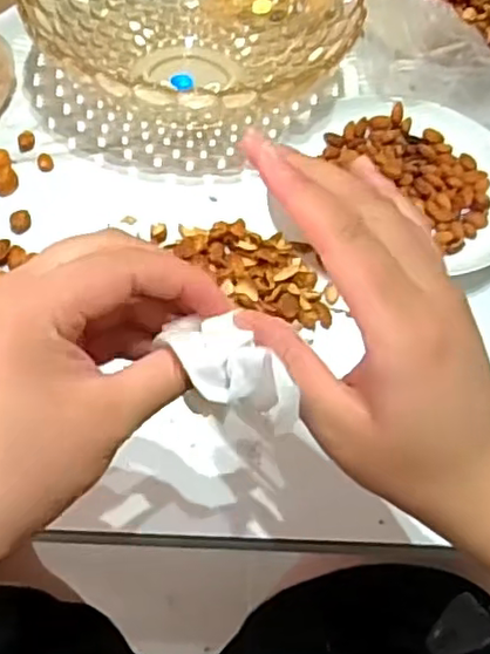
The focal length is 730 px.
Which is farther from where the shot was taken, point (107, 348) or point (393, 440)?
point (107, 348)

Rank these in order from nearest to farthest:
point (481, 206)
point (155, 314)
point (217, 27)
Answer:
1. point (155, 314)
2. point (481, 206)
3. point (217, 27)

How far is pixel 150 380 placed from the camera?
0.896 ft

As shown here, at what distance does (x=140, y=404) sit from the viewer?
10.69 inches

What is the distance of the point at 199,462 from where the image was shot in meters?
0.458

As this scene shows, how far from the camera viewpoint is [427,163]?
2.036ft

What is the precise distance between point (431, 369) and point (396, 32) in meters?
0.500

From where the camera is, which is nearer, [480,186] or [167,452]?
[167,452]

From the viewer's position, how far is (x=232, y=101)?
536mm

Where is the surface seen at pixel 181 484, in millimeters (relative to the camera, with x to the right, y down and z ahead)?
(-40, 98, 448)

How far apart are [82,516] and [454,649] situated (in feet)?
0.717

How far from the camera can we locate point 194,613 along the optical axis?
3.540 feet

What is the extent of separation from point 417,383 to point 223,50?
0.545 meters

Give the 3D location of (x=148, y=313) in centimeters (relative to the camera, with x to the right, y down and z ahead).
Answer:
(-4.0, -0.5, 30.0)

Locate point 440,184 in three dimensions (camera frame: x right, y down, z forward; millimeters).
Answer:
(158, -115, 605)

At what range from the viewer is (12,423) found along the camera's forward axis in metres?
0.248

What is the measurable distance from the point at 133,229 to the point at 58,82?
198mm

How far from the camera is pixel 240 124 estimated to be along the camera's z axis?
2.158ft

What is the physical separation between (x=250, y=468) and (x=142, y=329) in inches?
7.23

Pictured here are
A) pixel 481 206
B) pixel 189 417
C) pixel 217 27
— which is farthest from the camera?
pixel 217 27

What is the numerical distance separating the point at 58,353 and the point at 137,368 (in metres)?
0.032

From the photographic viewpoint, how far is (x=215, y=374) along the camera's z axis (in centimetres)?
26.9

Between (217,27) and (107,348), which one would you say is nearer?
(107,348)
